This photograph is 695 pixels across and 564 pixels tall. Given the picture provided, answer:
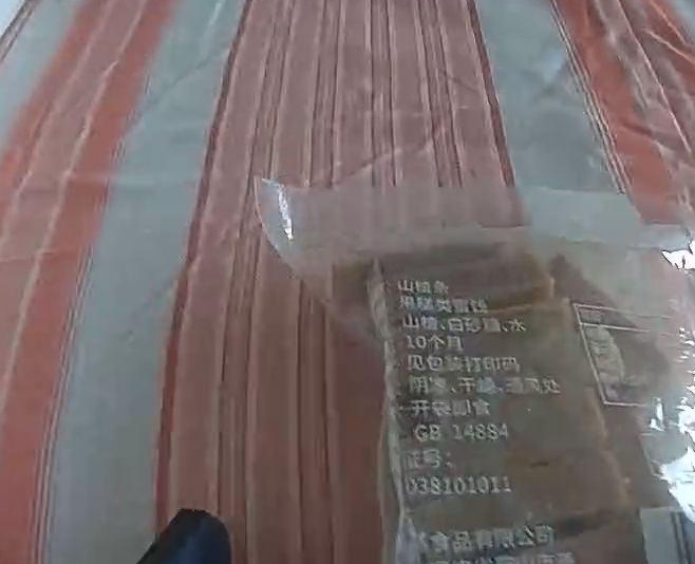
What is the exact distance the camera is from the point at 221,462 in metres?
0.123

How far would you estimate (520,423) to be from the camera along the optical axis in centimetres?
9.2

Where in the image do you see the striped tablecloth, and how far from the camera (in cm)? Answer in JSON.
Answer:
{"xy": [374, 50], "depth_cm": 19.6}

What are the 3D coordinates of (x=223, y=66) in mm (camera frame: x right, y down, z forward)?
(-42, -69, 200)

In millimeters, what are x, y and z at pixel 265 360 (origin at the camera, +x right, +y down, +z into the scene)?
(-17, 16, 136)

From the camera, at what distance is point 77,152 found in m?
0.184

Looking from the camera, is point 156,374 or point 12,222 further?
point 12,222

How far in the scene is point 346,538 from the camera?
0.112 meters

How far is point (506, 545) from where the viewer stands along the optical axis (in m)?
0.082

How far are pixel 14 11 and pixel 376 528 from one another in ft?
0.888

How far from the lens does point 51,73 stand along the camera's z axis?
0.703 feet

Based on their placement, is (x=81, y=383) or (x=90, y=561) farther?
(x=81, y=383)

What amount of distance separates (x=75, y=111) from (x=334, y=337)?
0.416 feet

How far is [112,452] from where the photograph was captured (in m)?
0.127

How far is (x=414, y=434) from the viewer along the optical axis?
9.3 centimetres

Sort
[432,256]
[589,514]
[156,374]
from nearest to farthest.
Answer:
1. [589,514]
2. [432,256]
3. [156,374]

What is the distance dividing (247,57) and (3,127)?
0.293 feet

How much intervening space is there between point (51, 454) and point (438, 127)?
4.97 inches
